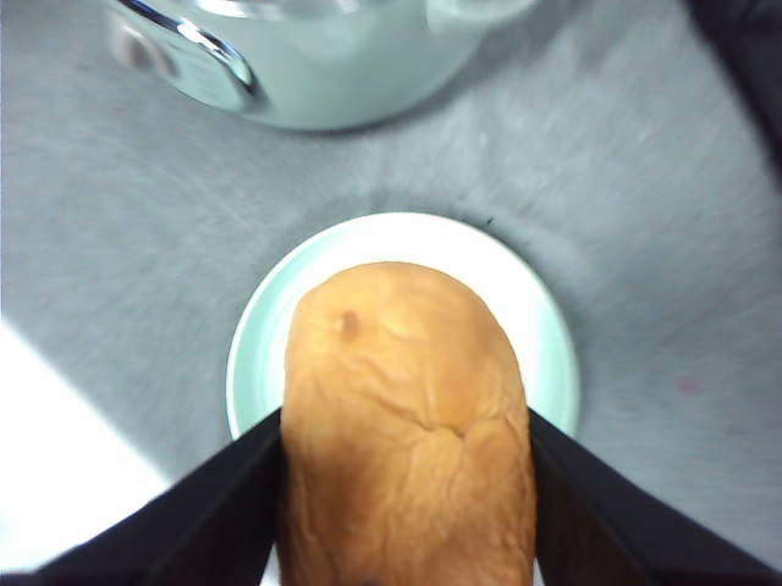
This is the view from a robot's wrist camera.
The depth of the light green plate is 338 millimetres.
